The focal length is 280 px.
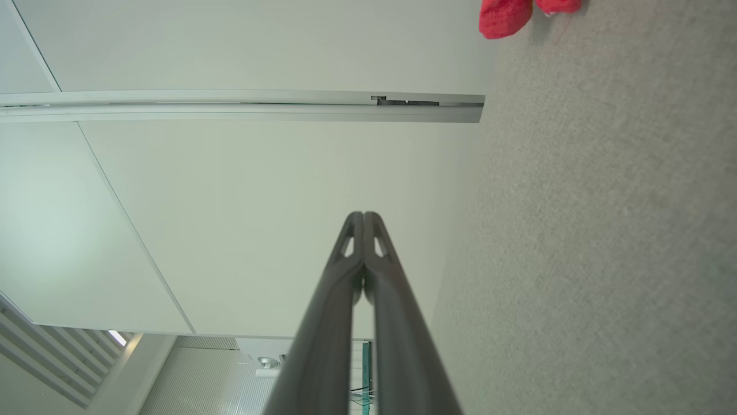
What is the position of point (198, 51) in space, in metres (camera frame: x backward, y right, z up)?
(-0.594, -0.360, 0.324)

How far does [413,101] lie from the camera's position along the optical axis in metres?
0.66

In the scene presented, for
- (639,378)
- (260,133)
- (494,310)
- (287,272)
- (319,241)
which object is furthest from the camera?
(287,272)

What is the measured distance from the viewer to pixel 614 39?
154 mm

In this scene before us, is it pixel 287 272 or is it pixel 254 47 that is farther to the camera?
pixel 287 272

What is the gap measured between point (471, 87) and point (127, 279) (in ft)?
4.30

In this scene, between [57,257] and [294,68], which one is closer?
[294,68]

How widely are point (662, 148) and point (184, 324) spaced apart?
150.3cm

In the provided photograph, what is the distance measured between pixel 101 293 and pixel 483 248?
4.683ft

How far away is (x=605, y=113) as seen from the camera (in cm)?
16.1

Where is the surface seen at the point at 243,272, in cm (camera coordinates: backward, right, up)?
(-100.4, -44.2, -24.8)

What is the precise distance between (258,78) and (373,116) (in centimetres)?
27.1

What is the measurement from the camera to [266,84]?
63.2 centimetres

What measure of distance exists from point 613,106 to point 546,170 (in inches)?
2.63

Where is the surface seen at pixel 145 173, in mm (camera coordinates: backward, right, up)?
(-764, -610, 83)

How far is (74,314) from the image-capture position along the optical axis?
1137mm

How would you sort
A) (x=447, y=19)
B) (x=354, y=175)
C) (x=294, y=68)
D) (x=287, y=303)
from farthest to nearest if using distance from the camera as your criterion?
(x=287, y=303)
(x=354, y=175)
(x=294, y=68)
(x=447, y=19)

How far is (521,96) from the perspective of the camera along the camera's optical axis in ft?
0.84

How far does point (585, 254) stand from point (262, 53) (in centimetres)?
65.5

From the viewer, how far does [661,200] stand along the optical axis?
0.13 metres

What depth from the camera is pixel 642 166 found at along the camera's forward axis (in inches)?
5.42

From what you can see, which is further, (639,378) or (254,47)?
(254,47)

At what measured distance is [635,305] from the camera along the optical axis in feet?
0.46
